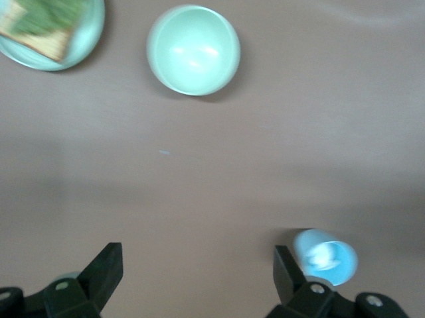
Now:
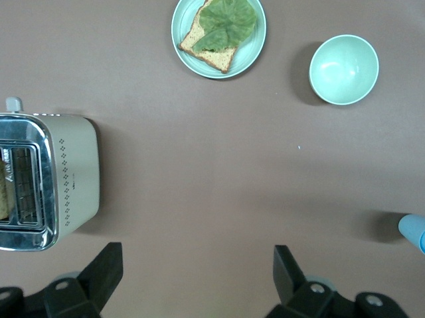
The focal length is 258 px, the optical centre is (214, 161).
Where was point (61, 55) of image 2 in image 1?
out of view
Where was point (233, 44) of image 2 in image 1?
[61, 24]
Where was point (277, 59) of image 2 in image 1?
[125, 44]
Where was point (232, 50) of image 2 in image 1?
[62, 33]
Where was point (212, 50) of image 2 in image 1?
[34, 34]
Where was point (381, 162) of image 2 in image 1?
[266, 166]
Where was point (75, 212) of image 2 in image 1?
out of view
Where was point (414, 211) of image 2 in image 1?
[315, 225]
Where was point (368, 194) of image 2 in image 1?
[254, 206]
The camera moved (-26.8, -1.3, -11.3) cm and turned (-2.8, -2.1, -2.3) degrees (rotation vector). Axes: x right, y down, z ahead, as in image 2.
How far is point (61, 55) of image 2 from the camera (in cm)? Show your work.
Match in image 1: out of view, so can't triangulate
Depth ≈ 58.3 cm
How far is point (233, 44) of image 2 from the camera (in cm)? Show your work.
Match in image 1: (61, 24)
Lens distortion: small
Without the rotation = (61, 24) rotated by (2.8, 2.1, 2.3) degrees = (75, 4)
Shift in x = 75 - 233 = -158 px
Pixels from centre = 75 - 214 = -139 px
Depth = (focal length * move right - pixels from centre * move ahead) / shift = (258 * (-26.8) - (-139) * (-11.3)) / (-158) = (-6914.4 - 1570.7) / (-158) = -8485.1 / (-158) = 53.7 cm
